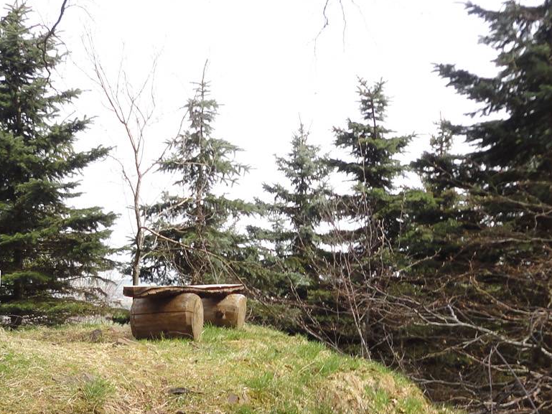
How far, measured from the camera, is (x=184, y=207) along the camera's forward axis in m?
15.0

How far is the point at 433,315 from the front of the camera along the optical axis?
450 centimetres

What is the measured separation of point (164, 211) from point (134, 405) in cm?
1032

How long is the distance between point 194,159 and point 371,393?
10.9m

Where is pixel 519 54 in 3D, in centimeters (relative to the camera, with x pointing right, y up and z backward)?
(466, 284, -1208)

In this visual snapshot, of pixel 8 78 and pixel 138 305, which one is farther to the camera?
pixel 8 78

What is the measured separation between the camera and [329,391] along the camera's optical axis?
4.99 meters

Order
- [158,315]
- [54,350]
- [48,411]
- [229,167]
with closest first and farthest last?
1. [48,411]
2. [54,350]
3. [158,315]
4. [229,167]

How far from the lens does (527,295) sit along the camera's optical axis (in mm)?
6851

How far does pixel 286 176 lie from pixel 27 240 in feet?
29.2

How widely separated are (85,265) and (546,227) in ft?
31.1

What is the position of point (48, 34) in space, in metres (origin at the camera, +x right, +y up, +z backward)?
(-2.61, 1.92, -6.17)

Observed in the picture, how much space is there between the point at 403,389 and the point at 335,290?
4.63 m

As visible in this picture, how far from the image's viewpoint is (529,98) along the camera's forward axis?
12245 mm

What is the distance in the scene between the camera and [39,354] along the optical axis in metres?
5.13

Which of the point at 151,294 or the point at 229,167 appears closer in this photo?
the point at 151,294

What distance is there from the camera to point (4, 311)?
10.7 m

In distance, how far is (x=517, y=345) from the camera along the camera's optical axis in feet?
11.4

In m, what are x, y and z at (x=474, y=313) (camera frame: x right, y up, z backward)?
(1.83, -1.05, -5.29)

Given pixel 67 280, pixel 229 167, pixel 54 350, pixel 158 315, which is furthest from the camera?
pixel 229 167

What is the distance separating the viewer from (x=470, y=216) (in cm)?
1245

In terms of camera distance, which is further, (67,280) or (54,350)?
(67,280)

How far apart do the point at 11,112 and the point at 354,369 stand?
10.4 meters
